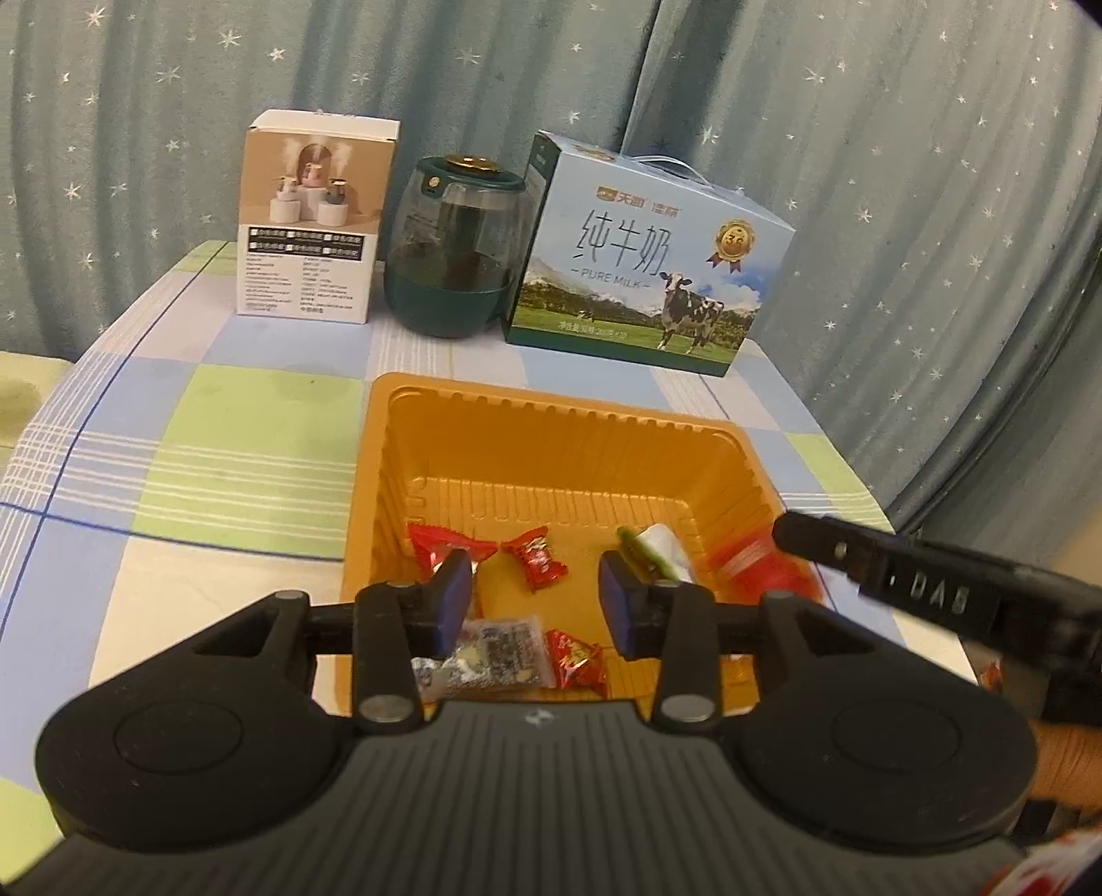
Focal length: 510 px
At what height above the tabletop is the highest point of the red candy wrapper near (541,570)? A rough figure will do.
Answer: Measured up from the tabletop, the highest point of the red candy wrapper near (541,570) is at 0.02m.
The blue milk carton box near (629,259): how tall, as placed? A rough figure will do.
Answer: The blue milk carton box near (629,259) rises 0.20m from the tabletop.
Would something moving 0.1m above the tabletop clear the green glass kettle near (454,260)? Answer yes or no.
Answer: no
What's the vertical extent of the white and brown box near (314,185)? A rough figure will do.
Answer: As it sits, the white and brown box near (314,185) is 0.18m tall.
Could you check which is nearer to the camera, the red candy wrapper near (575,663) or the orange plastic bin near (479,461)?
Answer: Looking at the red candy wrapper near (575,663) and the orange plastic bin near (479,461), the camera sits closer to the red candy wrapper.
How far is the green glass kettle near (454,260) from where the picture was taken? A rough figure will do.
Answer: From where the picture was taken, the green glass kettle near (454,260) is about 0.43m away.
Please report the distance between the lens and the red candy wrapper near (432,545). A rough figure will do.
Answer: The image puts the red candy wrapper near (432,545) at a depth of 0.26m.
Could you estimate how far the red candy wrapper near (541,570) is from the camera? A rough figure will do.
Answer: The camera sees the red candy wrapper near (541,570) at a depth of 0.30m.
